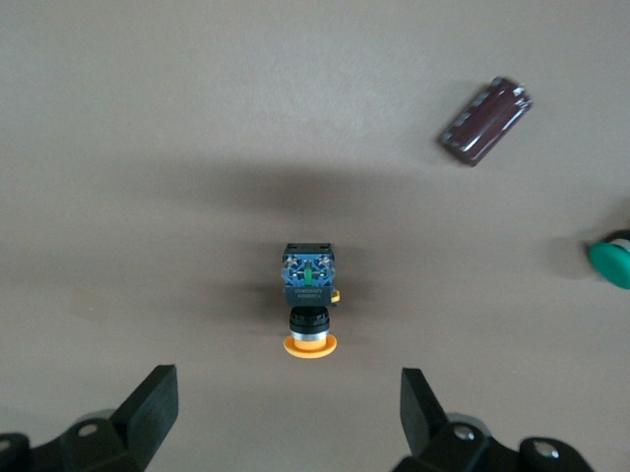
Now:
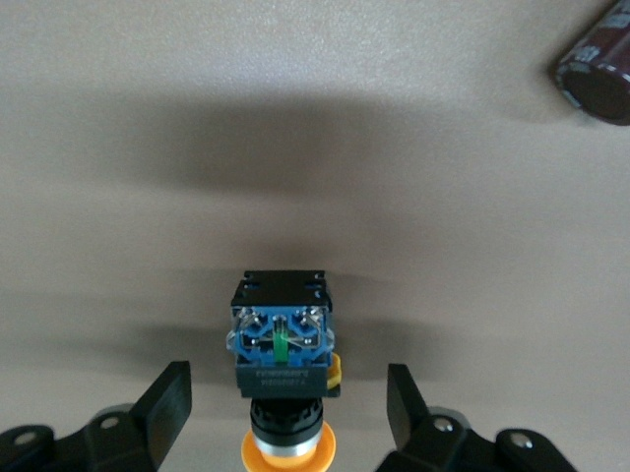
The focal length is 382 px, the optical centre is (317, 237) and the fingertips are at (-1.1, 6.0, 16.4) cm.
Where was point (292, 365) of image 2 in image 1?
[313, 286]
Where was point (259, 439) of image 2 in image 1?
[294, 332]
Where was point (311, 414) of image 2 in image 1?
[323, 318]
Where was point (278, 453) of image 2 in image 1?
[304, 339]
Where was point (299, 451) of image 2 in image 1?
[316, 338]
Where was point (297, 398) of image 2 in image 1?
[316, 306]
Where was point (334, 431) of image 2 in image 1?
[335, 338]
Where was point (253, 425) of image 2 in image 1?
[291, 325]
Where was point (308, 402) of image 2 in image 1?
[322, 311]
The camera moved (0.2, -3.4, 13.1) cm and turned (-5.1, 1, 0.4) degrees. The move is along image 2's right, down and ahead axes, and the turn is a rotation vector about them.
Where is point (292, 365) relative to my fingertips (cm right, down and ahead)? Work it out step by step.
In image 1: (313, 286)
Lens distortion: small
Corrected for the turn = (313, 286) rotated by (5.1, -1, -0.4) degrees = (307, 252)
Parallax in y = 252 - 365 = -113 px
Pixels from centre = 252 - 237 = 15 px
Depth = (focal length * move down - pixels from centre * move ahead) / parallax = (382 * (-3.4) - 15 * 13.1) / (-113) = (-1298.8 - 196.5) / (-113) = -1495.3 / (-113) = 13.2 cm
Right of the camera = (x - centre x) * depth / focal length = (292 - 317) * 13.2 / 382 = -0.9 cm
Down from the camera = (y - centre y) * depth / focal length = (365 - 237) * 13.2 / 382 = 4.4 cm
From the fingertips = (right, down, depth) - fingertips = (-0.9, 4.4, 13.2) - (-1.1, 6.0, 16.4) = (0.2, -1.6, -3.2) cm
Between the fingers? no
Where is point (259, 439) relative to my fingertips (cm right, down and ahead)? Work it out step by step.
In image 1: (294, 332)
Lens distortion: small
Corrected for the turn = (294, 332) rotated by (5.1, -1, -0.4) degrees = (288, 297)
Parallax in y = 297 - 439 = -142 px
Pixels from centre = 297 - 237 = 60 px
Depth = (focal length * move down - pixels from centre * move ahead) / parallax = (382 * (-3.4) - 60 * 13.1) / (-142) = (-1298.8 - 786) / (-142) = -2084.8 / (-142) = 14.7 cm
Right of the camera = (x - centre x) * depth / focal length = (259 - 317) * 14.7 / 382 = -2.2 cm
Down from the camera = (y - centre y) * depth / focal length = (439 - 237) * 14.7 / 382 = 7.8 cm
From the fingertips = (right, down, depth) - fingertips = (-2.2, 7.8, 14.7) - (-1.1, 6.0, 16.4) = (-1.1, 1.8, -1.7) cm
Between the fingers? maybe
